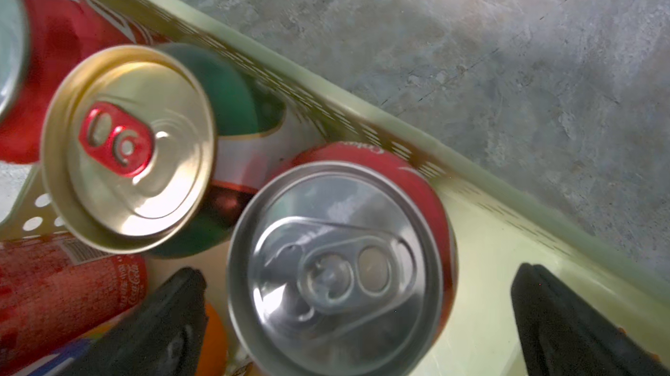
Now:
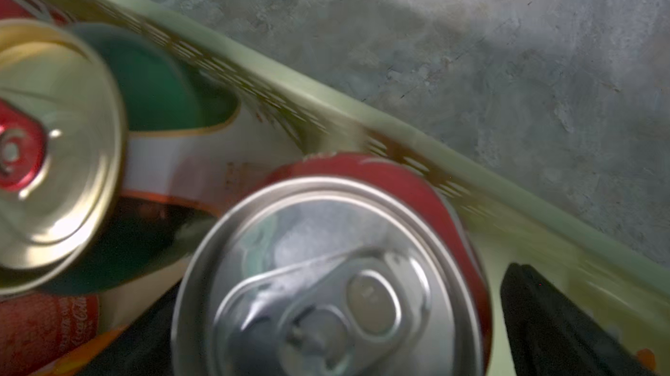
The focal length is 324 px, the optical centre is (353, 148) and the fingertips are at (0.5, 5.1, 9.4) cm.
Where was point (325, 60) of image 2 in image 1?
[351, 63]
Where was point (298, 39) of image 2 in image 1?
[326, 42]
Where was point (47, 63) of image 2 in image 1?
[153, 79]
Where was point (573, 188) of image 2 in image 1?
[570, 189]
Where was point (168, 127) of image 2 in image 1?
[242, 131]
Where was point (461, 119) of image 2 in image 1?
[474, 123]
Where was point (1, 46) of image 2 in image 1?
[115, 63]
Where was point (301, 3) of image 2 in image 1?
[331, 8]
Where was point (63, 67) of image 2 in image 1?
[166, 83]
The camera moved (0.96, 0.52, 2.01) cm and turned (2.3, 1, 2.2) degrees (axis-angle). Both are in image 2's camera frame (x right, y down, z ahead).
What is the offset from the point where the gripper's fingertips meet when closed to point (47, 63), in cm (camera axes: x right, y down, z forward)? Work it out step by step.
Match in image 1: (153, 79)
Lens distortion: small
Corrected for the turn = (153, 79) rotated by (-2.3, -1, -2.2) degrees = (144, 100)
Shift in x = 144 - 47 = 97 px
Pixels from centre = 144 - 353 = -209 px
Depth = (focal length * move right - pixels from centre * move ahead) / shift = (324 * 0.96 - (-209) * 2.01) / 97 = (311.04 - (-420.09)) / 97 = 731.13 / 97 = 7.5 cm
Right of the camera: about -7.2 cm
Down from the camera: about -1.8 cm
From the fingertips = (right, down, depth) - fingertips = (-7.2, -1.8, 7.5) - (0.5, 5.1, 9.4) = (-7.7, -6.9, -1.9) cm
Between the fingers? no
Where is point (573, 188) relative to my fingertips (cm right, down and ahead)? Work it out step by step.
Match in image 1: (570, 189)
Lens distortion: small
Corrected for the turn = (570, 189) rotated by (-2.3, -1, -2.2) degrees = (565, 194)
Shift in x = 565 - 573 = -8 px, too small to triangulate
Depth by eye: about 15.9 cm
Right of the camera: about 10.8 cm
Down from the camera: about 1.8 cm
From the fingertips = (right, down, depth) - fingertips = (10.8, 1.8, 15.9) - (0.5, 5.1, 9.4) = (10.3, -3.3, 6.5) cm
Between the fingers? no
